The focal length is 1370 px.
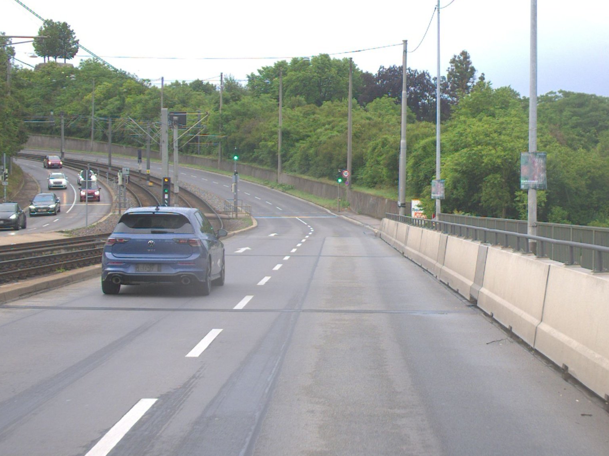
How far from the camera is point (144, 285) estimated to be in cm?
2123

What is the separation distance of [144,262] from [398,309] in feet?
13.3

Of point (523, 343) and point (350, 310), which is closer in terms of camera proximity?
point (523, 343)

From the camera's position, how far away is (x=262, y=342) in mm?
15356

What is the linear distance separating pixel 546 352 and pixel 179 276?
8318 millimetres

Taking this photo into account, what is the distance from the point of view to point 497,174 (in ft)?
225

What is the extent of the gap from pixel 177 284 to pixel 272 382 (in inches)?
371

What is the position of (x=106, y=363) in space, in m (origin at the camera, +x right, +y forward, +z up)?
(-1.89, 13.11, -1.28)

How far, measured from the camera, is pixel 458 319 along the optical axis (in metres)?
18.9

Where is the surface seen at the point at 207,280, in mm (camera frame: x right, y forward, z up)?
(-1497, 21273, -809)

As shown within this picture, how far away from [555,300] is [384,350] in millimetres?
1893

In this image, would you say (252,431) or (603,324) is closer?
(252,431)

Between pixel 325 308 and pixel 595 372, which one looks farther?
pixel 325 308

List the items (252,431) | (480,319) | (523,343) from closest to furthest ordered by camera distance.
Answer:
(252,431), (523,343), (480,319)

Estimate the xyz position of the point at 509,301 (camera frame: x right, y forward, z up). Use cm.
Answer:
(271, 1805, -97)

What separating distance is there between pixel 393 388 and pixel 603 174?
60.5 metres

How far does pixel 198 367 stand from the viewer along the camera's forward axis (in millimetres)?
13051

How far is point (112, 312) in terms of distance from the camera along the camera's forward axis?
19.3 meters

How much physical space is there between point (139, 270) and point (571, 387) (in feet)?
34.2

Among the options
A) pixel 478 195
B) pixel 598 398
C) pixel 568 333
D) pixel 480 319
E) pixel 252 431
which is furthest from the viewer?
pixel 478 195

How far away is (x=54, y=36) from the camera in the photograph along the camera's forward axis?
92.8ft

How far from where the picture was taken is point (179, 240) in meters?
21.3

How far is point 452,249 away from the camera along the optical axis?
28702 mm
